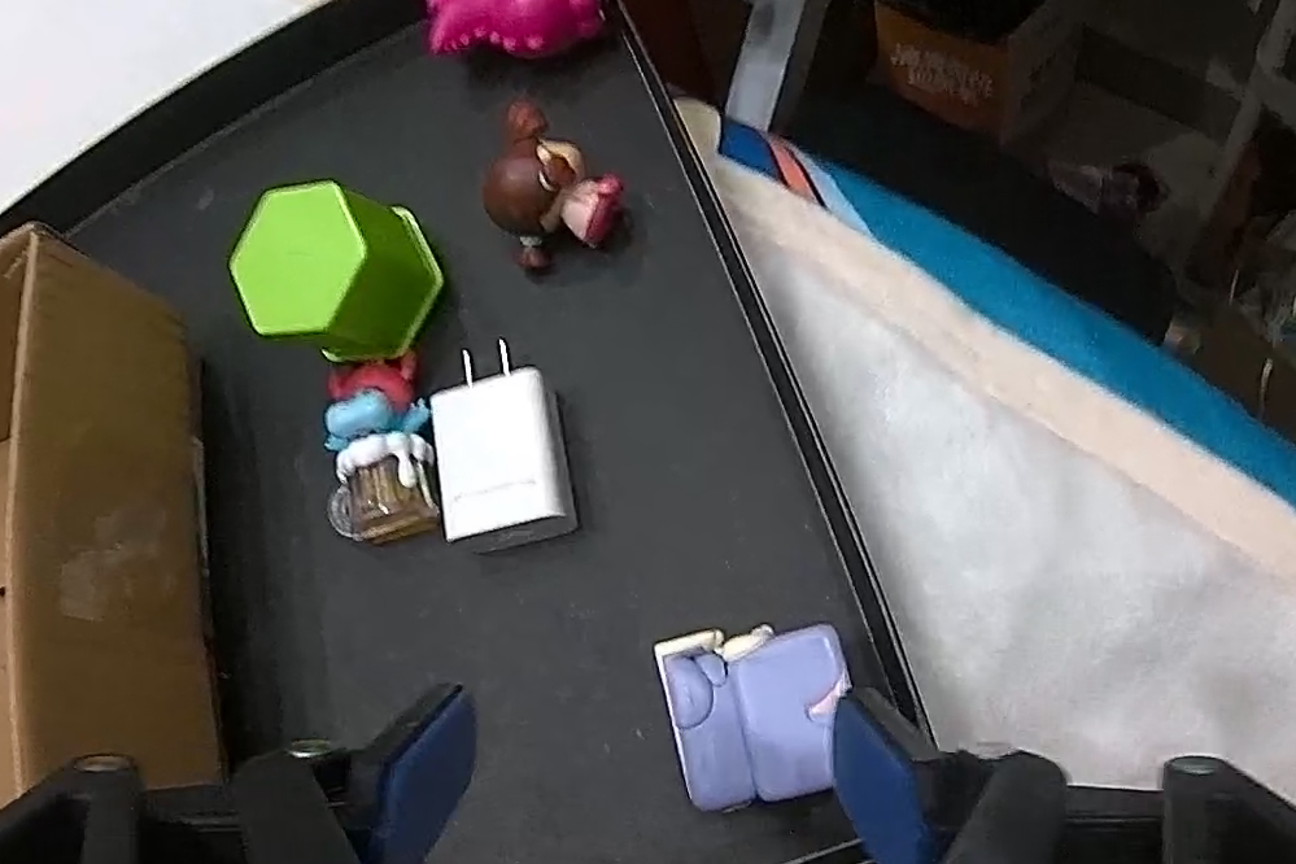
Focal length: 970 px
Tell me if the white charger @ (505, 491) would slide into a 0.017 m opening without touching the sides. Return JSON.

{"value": false}

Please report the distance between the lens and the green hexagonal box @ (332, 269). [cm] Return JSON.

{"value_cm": 27.1}

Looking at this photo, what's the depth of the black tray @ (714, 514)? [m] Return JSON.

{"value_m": 0.276}

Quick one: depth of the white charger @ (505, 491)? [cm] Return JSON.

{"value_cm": 27.2}

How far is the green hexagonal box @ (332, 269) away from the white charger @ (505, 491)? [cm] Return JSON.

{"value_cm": 8.4}

